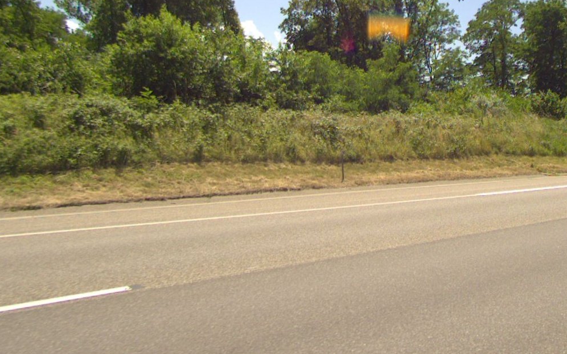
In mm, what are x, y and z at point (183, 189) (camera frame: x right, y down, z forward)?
(-2506, 293, 14768)

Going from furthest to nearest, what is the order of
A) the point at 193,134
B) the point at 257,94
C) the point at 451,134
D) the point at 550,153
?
the point at 550,153 > the point at 451,134 > the point at 257,94 > the point at 193,134

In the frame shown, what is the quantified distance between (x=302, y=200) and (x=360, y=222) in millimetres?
4004

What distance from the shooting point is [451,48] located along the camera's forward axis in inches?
2784

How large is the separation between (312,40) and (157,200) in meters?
35.5

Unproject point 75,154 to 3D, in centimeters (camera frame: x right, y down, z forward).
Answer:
(-531, -58, 1528)

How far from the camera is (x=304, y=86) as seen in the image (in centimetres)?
2517

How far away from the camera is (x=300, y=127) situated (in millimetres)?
20877

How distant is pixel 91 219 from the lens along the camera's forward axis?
11.1m

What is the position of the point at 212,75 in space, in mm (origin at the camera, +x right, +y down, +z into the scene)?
(-2520, -3516, 20597)

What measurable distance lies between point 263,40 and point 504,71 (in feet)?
184

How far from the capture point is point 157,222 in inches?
408

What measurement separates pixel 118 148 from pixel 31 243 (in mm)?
7580

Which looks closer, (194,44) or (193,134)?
(193,134)

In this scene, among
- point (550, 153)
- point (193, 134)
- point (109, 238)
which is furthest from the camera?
point (550, 153)

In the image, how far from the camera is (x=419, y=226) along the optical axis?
31.3 ft

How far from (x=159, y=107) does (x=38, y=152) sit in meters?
4.45

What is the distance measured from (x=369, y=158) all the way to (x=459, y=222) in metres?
10.9

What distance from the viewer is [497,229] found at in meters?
8.94

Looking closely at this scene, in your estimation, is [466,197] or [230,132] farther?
[230,132]

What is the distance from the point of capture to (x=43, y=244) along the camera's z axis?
847 cm

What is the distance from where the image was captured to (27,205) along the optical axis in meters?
12.5

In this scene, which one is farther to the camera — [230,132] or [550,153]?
[550,153]
